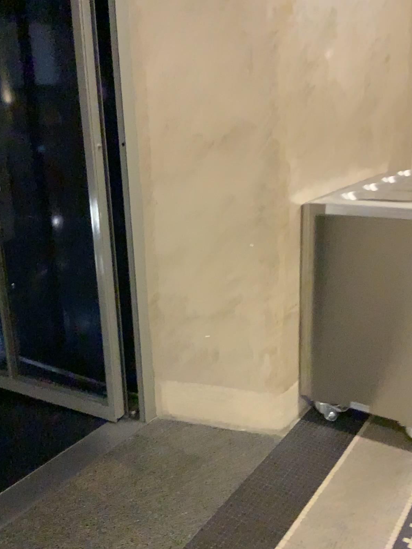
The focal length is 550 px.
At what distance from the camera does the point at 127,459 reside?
2280mm

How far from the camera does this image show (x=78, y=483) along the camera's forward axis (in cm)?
214

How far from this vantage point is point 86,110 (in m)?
2.18

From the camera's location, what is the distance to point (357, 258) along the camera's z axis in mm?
2203

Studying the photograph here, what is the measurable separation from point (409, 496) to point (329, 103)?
5.20 ft

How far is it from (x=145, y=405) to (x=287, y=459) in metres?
0.73

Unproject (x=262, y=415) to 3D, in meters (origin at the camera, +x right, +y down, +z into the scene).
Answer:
(0.25, 0.63, 2.45)

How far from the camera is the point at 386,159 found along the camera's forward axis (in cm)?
313

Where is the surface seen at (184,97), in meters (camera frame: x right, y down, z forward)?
(-0.08, -0.69, 2.14)

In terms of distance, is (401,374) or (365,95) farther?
(365,95)

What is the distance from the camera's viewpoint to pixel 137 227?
2.34 m

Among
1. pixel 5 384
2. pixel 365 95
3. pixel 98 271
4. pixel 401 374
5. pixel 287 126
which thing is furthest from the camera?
pixel 5 384

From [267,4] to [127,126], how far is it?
27.6 inches

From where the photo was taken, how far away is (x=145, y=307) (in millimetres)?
2454

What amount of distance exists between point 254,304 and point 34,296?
1170 mm

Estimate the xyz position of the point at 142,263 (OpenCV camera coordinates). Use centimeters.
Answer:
(-27, -5, 239)

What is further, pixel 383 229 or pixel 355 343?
pixel 355 343

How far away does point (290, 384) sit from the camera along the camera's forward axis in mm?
2403

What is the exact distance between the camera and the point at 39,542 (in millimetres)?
1854

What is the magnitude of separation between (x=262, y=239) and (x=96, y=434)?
114 cm

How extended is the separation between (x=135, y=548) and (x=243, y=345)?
0.91 metres

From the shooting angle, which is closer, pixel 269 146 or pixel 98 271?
pixel 269 146

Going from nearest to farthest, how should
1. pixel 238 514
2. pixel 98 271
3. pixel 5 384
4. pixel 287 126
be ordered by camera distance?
pixel 238 514 < pixel 287 126 < pixel 98 271 < pixel 5 384
